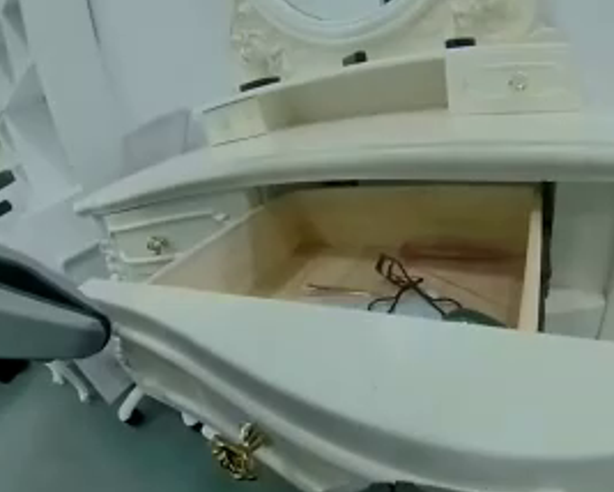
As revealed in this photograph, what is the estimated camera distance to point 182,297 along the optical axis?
18.3cm

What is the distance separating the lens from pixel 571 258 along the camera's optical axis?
26.1cm

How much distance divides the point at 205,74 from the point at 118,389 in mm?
1186

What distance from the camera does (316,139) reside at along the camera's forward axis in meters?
0.433

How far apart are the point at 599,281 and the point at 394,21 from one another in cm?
57.8

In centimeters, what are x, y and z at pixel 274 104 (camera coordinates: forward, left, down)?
(73.1, 7.2, -29.2)

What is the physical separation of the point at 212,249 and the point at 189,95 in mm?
832

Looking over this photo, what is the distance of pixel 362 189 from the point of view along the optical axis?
0.411m

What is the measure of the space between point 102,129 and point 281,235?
1.173 m

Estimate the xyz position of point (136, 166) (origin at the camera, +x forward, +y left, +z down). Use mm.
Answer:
(1192, 579, -277)

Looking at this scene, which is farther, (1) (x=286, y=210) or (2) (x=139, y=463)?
(2) (x=139, y=463)

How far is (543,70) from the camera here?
342 mm

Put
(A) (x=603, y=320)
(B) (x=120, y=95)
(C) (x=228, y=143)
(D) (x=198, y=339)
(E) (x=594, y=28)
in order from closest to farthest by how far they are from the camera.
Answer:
(D) (x=198, y=339) → (A) (x=603, y=320) → (E) (x=594, y=28) → (C) (x=228, y=143) → (B) (x=120, y=95)

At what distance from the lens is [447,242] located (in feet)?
1.213

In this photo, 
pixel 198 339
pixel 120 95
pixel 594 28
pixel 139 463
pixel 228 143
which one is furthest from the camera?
pixel 120 95

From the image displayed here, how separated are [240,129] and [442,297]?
612 mm

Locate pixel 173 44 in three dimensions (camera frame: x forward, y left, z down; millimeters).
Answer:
(990, 403, -588)

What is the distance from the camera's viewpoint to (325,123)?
692 millimetres

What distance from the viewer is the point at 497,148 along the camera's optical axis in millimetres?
232

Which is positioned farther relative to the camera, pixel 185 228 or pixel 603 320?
pixel 185 228

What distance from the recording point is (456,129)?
0.300m

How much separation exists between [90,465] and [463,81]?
1.479 metres

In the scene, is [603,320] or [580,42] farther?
[580,42]
